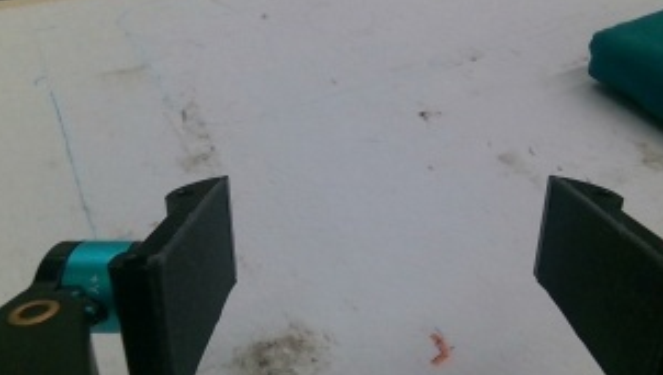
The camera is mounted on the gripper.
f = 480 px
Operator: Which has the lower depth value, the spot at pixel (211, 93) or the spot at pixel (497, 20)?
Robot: spot at pixel (211, 93)
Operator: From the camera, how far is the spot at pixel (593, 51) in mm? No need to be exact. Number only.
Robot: 270
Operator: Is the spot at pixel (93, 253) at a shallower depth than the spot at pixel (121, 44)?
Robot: yes
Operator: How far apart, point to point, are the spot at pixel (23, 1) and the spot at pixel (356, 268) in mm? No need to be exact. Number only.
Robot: 336
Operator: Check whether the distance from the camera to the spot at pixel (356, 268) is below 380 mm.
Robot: yes
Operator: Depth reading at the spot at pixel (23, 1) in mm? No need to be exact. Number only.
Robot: 356
